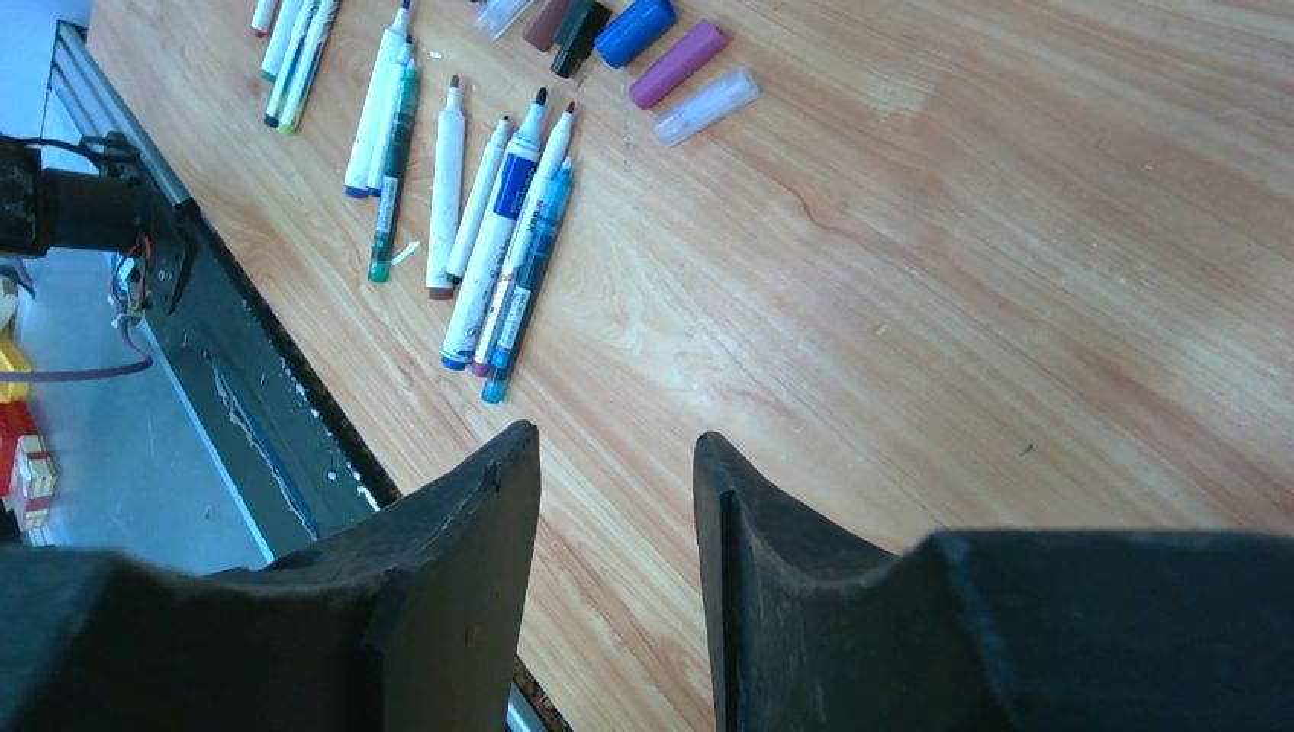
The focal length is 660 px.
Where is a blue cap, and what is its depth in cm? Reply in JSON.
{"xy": [630, 44], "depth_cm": 25.7}
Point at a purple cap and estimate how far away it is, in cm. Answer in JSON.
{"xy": [702, 41], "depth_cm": 24.0}
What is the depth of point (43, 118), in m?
0.721
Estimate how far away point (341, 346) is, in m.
0.402
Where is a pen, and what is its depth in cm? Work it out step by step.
Location: (402, 130)
Edges: (375, 281), (413, 62)
Size in the image = sqrt((413 - 375)^2 + (281 - 62)^2) = 222 px
Physical size ≈ 11.9 cm
Depth = focal length * physical size / size in the image = 660 * 11.9 / 222 = 35.4 cm
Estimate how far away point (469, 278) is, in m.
0.311
